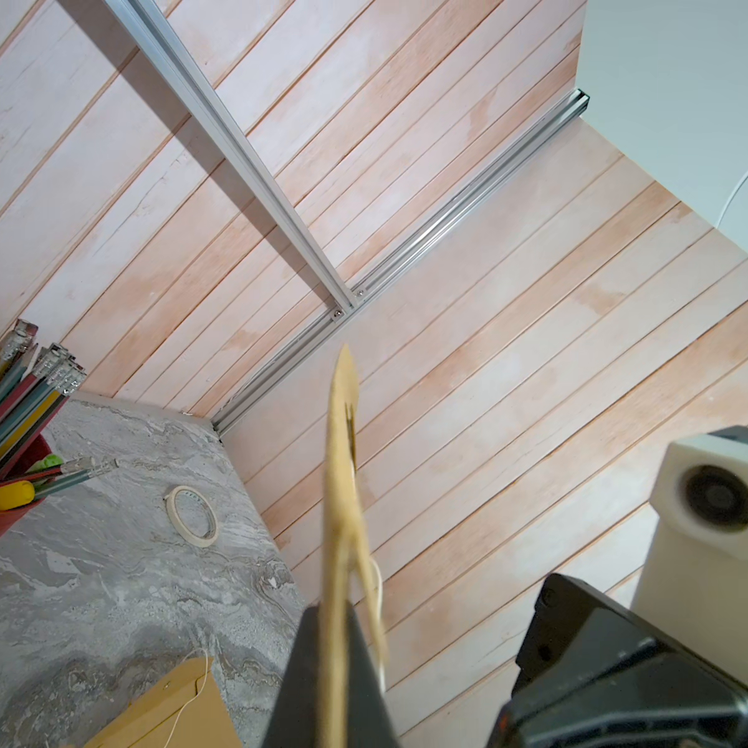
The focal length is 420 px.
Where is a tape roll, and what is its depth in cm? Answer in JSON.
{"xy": [204, 541], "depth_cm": 59.2}
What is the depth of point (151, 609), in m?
0.453
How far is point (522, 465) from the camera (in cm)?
74.0
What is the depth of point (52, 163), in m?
0.397
